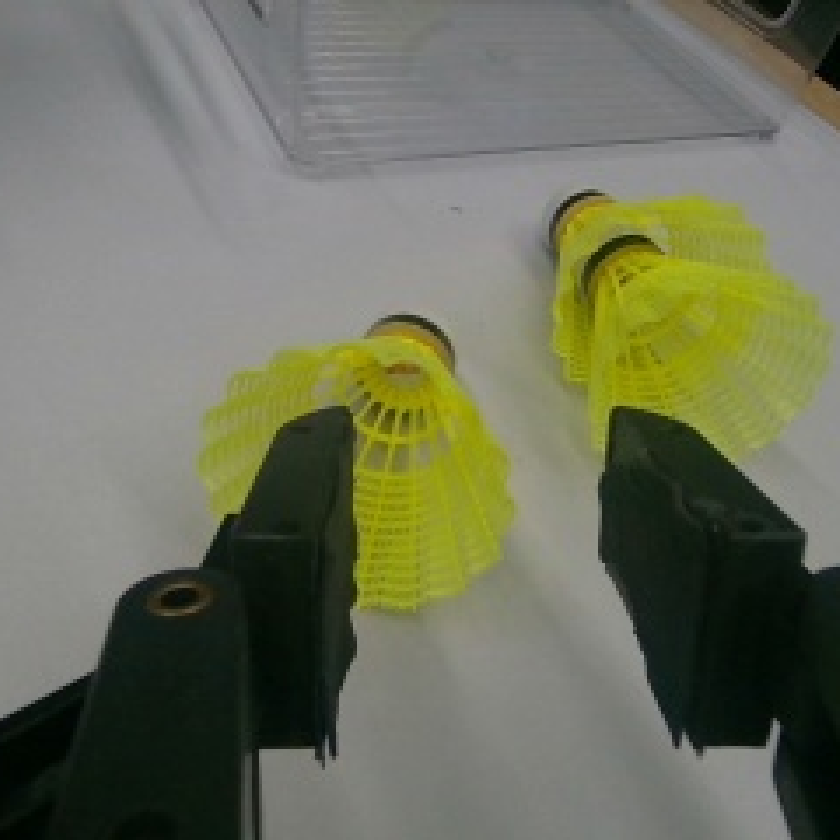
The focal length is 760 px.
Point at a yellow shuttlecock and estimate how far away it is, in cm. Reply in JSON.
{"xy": [691, 337], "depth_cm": 21.4}
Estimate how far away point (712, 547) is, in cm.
7.3
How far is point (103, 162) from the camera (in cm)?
26.2
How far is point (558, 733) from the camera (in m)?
0.16
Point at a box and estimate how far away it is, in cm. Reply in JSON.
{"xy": [386, 78], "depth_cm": 33.5}
